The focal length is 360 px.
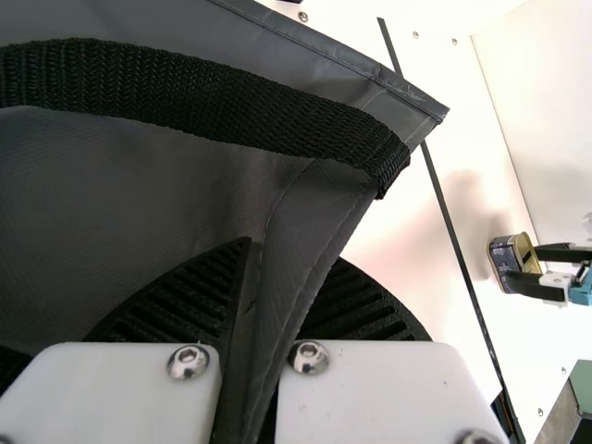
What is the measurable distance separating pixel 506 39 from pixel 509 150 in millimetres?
213

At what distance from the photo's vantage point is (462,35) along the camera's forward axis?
0.707 meters

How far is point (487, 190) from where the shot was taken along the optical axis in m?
0.633

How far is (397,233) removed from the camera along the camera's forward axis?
46.2 cm

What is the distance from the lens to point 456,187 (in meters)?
0.573

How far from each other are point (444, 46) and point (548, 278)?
0.434m

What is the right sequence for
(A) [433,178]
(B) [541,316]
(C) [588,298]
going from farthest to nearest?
(B) [541,316] → (A) [433,178] → (C) [588,298]

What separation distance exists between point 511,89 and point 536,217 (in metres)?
0.259

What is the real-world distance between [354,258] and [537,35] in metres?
0.586

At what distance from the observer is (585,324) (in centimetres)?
74.7

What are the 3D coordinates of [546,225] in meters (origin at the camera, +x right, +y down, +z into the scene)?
(0.493, 0.018, 0.704)

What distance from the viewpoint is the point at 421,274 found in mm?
474

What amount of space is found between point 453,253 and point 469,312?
0.287ft

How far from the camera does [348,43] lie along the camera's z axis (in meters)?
0.488

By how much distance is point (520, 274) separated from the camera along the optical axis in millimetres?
546

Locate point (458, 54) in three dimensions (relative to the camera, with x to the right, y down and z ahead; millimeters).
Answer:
(308, -308, 680)

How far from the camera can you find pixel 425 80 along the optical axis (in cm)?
58.7

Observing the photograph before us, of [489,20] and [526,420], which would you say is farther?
[489,20]

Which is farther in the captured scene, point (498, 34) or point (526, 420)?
point (498, 34)

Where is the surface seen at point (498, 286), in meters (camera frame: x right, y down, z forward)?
(0.331, 0.115, 0.586)

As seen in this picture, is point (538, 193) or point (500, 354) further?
point (538, 193)

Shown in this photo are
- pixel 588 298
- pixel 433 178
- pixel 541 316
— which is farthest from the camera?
pixel 541 316

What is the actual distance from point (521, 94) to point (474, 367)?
52.0 cm
